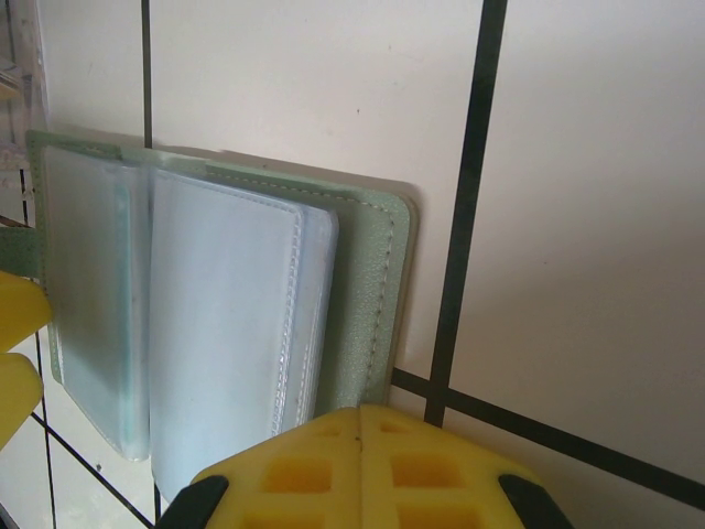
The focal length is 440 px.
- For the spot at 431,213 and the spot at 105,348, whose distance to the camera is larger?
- The spot at 105,348, it's more distant.
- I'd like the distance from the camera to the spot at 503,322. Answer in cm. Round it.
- Looks like 7 cm.
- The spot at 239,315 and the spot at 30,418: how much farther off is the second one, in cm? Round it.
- Roughly 13 cm farther from the camera.
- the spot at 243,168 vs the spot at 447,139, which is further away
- The spot at 243,168, I'd say.
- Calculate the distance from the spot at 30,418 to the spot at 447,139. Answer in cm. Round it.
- 26 cm or so.
